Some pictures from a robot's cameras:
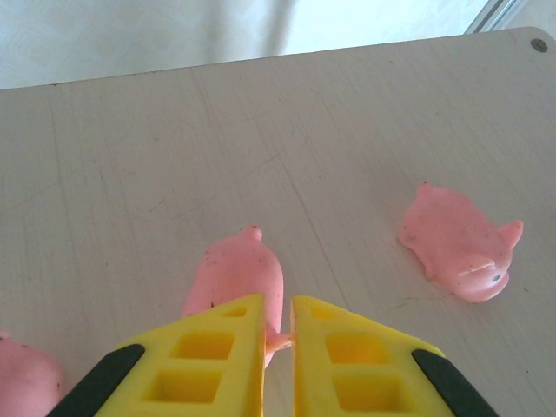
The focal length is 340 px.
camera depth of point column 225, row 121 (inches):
6
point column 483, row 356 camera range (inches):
5
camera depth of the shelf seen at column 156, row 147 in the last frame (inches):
6
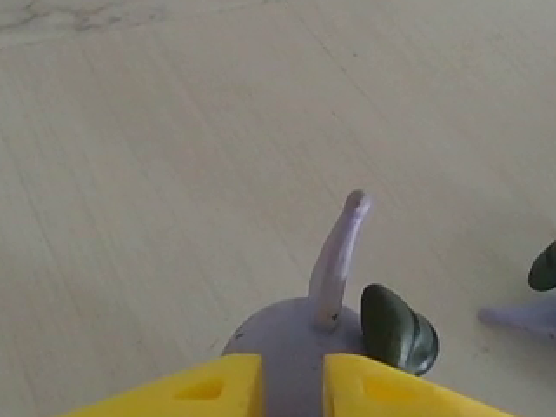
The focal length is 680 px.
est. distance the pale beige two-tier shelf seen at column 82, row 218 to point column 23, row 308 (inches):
1
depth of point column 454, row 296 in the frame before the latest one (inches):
5
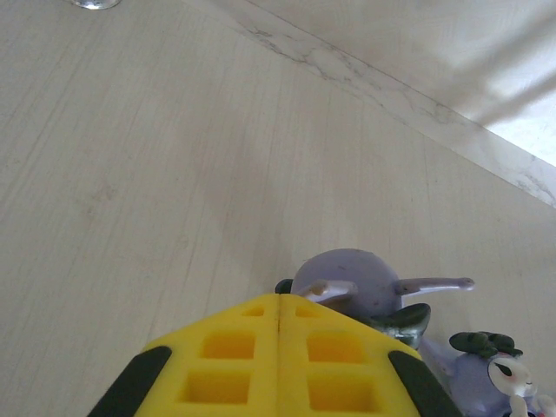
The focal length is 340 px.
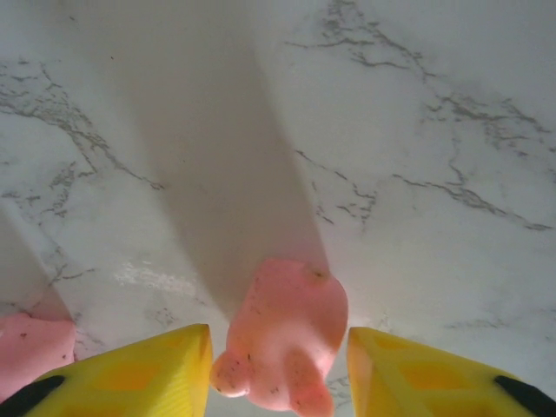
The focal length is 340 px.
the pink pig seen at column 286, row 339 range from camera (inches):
4
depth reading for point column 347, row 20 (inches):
3
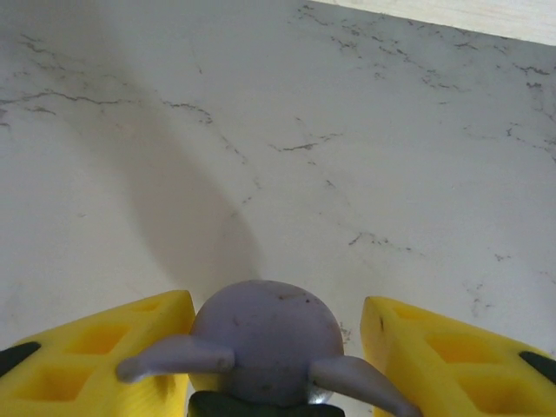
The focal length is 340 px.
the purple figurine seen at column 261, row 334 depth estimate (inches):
3
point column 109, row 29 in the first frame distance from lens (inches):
14
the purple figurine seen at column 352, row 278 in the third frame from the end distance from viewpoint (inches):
4
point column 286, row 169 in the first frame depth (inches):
6
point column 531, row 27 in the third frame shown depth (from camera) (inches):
12
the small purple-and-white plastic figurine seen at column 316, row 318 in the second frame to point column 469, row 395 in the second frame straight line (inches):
3
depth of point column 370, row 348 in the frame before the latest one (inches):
3
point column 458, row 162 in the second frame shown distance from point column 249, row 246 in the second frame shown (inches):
3
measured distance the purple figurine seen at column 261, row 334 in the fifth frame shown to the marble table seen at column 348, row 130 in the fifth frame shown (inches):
3
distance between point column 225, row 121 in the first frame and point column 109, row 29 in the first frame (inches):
11
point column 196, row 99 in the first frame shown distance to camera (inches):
6
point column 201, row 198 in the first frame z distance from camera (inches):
5
